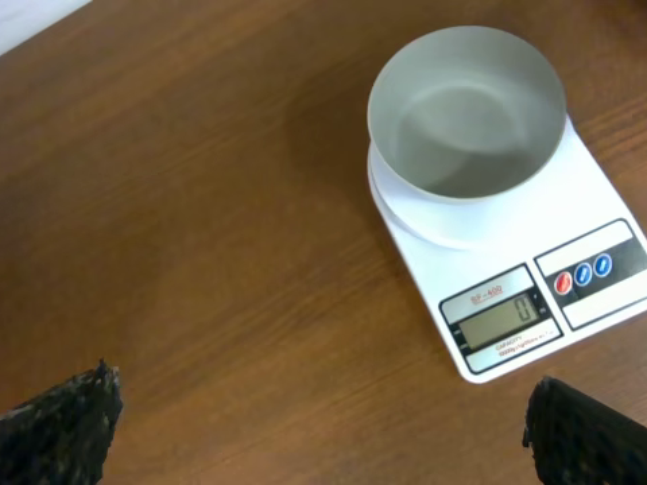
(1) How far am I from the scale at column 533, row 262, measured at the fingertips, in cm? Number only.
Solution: 25.5
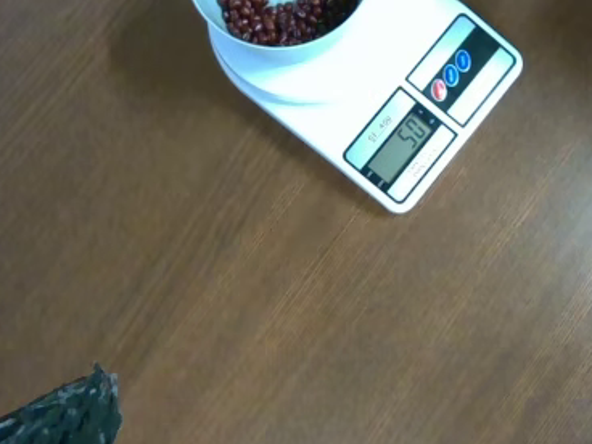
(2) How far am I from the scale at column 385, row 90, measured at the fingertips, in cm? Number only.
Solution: 31.2
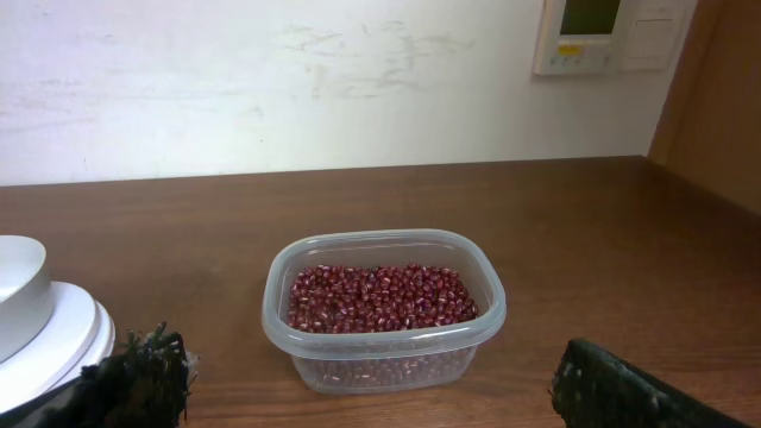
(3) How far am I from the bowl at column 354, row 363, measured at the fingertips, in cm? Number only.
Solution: 16.0
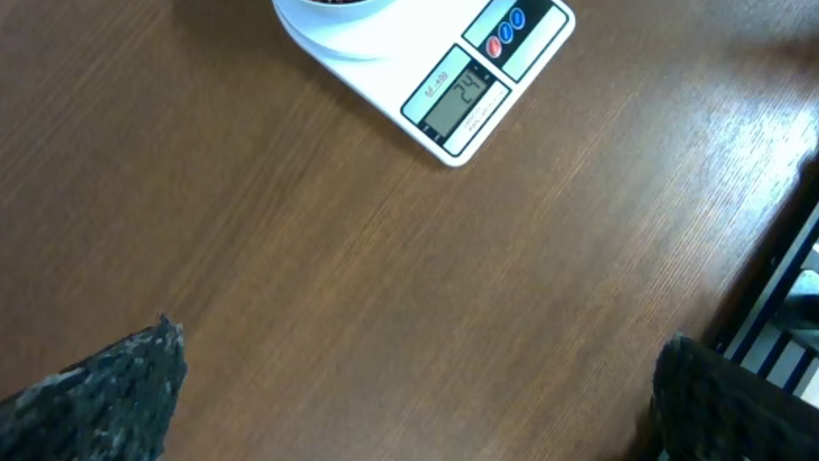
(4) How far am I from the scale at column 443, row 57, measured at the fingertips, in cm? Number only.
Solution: 30.9
